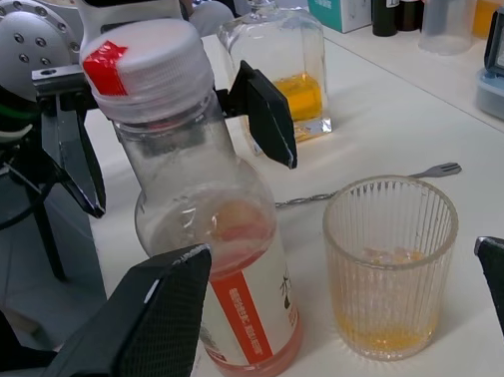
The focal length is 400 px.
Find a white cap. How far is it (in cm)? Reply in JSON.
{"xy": [149, 69], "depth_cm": 11.8}
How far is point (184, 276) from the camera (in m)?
0.08
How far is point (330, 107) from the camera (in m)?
0.47
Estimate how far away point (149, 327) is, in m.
0.07
